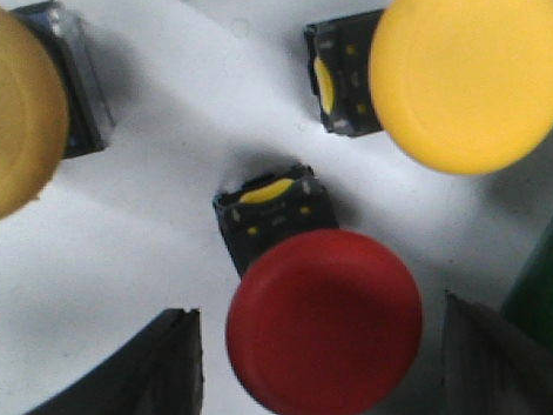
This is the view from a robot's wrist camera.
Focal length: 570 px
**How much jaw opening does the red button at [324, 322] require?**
4 cm

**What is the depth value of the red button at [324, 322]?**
11 cm

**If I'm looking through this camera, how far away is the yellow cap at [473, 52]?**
10 cm

